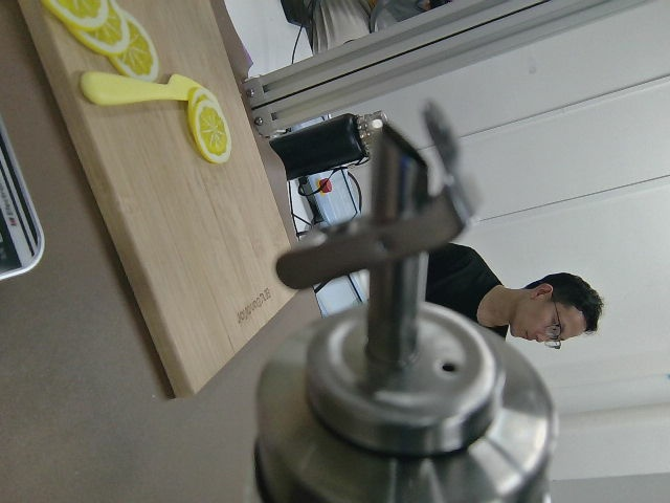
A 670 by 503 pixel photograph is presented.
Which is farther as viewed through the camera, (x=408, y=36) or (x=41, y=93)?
(x=408, y=36)

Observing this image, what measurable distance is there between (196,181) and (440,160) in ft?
0.99

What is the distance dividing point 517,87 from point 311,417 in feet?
7.72

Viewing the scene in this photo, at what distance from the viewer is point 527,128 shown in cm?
224.4

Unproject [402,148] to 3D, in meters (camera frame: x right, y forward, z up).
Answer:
(0.019, 0.140, 0.029)

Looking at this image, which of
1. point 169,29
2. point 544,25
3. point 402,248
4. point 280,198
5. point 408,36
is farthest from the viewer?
point 280,198

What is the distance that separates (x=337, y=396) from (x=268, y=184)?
41.2 cm

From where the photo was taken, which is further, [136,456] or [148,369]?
[148,369]

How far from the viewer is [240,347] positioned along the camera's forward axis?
0.42 m

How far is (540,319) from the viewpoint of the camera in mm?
1435

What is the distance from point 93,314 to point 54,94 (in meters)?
0.14

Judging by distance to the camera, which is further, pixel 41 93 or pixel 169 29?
pixel 169 29

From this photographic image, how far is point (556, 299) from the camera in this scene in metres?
1.43

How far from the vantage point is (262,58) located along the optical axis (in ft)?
3.04

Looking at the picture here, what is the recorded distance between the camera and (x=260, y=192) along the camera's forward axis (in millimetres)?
516

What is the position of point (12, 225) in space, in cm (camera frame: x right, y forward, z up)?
(-16.3, 24.2, 1.2)

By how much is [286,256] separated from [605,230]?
8.110 ft

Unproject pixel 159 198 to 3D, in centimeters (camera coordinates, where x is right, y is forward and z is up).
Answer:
(-13.2, 36.2, 3.8)

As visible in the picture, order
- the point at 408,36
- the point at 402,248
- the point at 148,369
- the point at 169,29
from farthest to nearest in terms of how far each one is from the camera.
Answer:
the point at 408,36
the point at 169,29
the point at 148,369
the point at 402,248

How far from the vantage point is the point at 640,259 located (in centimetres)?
225.8

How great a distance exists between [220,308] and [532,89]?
7.181ft

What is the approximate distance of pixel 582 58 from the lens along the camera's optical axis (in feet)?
6.91

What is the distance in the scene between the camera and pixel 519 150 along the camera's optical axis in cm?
228.0
